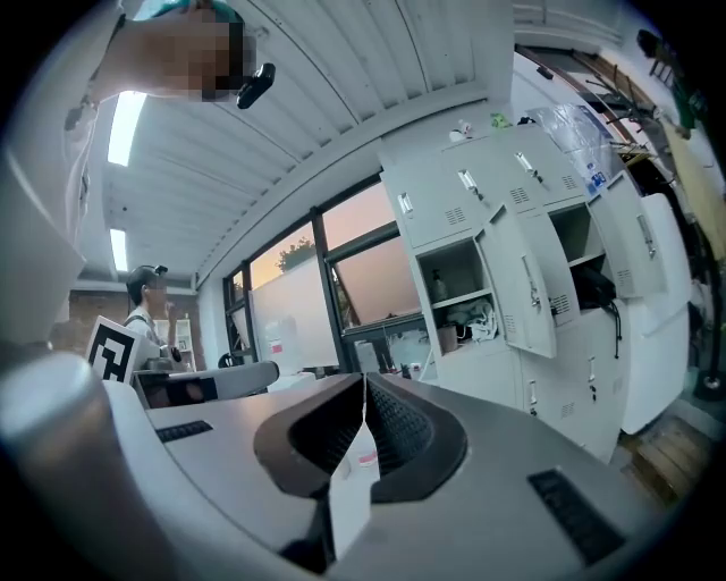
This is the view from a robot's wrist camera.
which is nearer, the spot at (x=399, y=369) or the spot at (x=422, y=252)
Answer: The spot at (x=422, y=252)
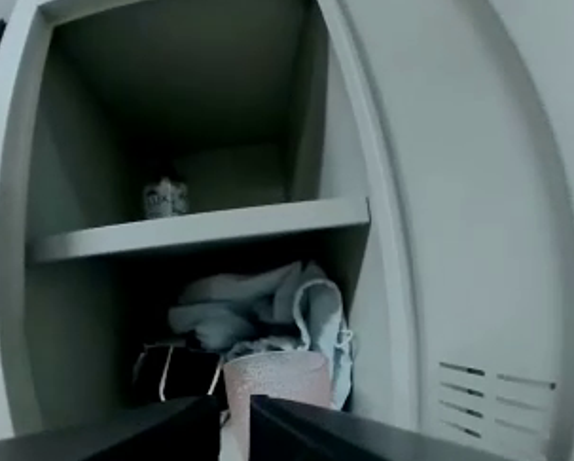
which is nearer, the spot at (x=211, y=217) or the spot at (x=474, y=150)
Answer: The spot at (x=474, y=150)
